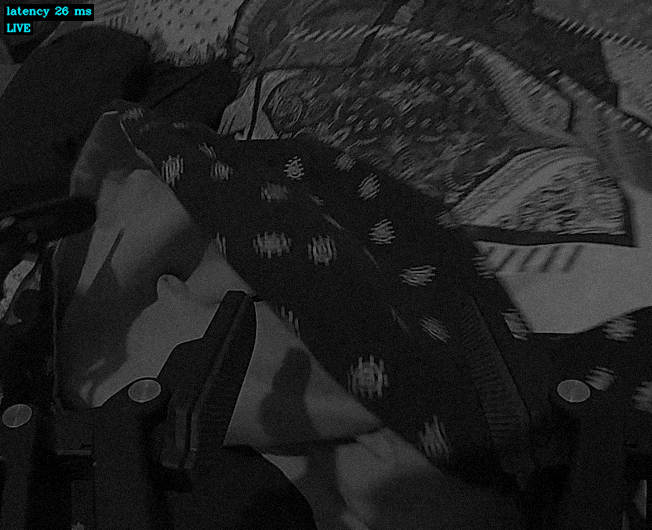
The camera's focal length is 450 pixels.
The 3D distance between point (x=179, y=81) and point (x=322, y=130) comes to 22 cm.
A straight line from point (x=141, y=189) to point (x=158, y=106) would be 23 cm long.
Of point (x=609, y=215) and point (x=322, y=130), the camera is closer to point (x=609, y=215).
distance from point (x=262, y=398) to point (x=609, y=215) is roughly 17 cm
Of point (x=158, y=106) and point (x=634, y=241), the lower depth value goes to point (x=634, y=241).
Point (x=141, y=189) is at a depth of 20 cm.
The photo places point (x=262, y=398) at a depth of 15 cm.
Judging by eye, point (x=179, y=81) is 39 cm from the camera.
